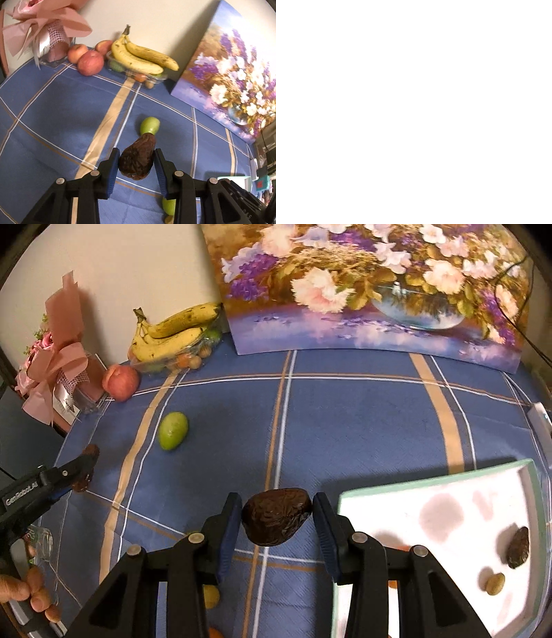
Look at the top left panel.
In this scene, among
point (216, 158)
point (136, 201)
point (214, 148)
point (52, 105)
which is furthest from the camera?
point (214, 148)

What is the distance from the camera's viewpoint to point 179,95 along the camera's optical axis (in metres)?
0.364

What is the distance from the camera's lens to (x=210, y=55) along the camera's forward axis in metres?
0.265

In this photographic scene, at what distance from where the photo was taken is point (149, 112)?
292 millimetres

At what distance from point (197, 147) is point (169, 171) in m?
0.252

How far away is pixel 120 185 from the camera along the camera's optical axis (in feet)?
0.570

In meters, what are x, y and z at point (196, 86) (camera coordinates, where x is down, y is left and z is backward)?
(-0.083, -0.184, -0.333)

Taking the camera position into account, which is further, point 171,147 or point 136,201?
point 171,147

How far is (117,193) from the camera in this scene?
0.538 feet

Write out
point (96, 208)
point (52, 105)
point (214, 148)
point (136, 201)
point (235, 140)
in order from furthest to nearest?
point (235, 140)
point (214, 148)
point (52, 105)
point (136, 201)
point (96, 208)

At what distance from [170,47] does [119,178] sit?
399 millimetres

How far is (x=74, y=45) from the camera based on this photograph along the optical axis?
0.297m

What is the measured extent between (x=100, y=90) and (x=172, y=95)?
22.3 cm

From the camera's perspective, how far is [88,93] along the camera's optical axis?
0.266m

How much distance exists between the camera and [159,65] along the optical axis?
325 millimetres

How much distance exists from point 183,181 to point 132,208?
158mm

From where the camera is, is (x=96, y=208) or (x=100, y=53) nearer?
(x=96, y=208)

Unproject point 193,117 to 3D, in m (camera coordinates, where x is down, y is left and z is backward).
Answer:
(0.016, -0.173, -0.341)

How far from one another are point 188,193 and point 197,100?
0.361 meters

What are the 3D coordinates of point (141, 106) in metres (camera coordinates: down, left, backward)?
(-0.013, -0.010, -0.295)

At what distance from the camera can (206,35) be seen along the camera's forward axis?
0.771 feet

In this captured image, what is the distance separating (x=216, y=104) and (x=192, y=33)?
0.257 m

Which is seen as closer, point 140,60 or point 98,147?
point 98,147
